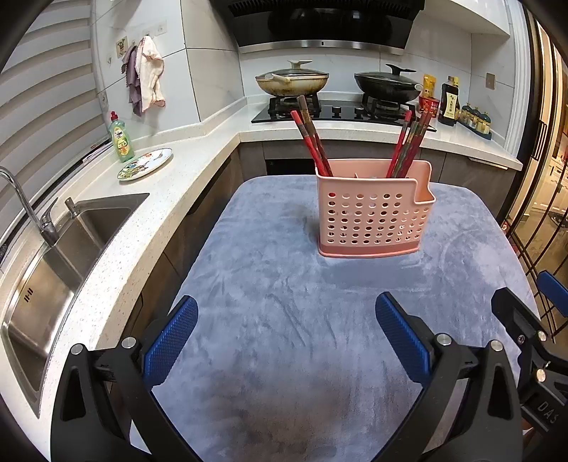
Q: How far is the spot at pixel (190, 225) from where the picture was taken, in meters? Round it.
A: about 0.48 m
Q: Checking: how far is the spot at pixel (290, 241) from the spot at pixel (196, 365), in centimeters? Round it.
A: about 26 cm
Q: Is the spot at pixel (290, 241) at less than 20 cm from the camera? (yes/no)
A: no
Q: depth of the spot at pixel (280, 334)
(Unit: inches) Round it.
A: about 11 in
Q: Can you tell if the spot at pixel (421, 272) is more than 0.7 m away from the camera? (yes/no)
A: no
